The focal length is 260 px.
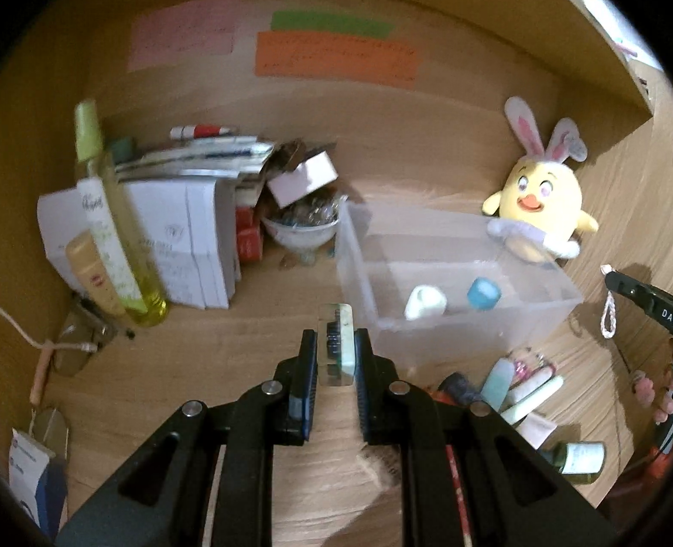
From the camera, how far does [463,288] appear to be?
30.4 cm

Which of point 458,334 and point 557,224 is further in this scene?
point 557,224

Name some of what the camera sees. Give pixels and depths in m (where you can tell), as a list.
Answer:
- white cap [424, 303]: 0.242 m
- clear plastic bin [546, 294]
- blue cap [484, 292]: 0.267 m

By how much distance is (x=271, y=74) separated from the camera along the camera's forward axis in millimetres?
243

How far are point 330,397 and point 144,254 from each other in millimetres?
210

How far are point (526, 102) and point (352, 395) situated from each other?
51.4cm

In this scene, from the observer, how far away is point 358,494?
13.2 cm

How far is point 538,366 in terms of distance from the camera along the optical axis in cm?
21.3

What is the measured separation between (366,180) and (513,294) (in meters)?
0.27

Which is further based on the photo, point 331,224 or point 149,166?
point 331,224

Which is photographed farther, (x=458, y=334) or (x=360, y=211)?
(x=360, y=211)

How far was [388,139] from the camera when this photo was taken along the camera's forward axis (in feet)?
1.07

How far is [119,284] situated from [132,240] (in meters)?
0.04

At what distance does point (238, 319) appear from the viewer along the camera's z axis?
0.790 ft

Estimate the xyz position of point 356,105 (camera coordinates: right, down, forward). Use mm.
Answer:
(26, -217, 289)

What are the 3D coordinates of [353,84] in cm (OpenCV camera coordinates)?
(2.1, -23.8, 27.0)

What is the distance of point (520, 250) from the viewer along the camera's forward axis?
0.30 metres

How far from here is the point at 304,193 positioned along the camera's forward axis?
0.28 metres
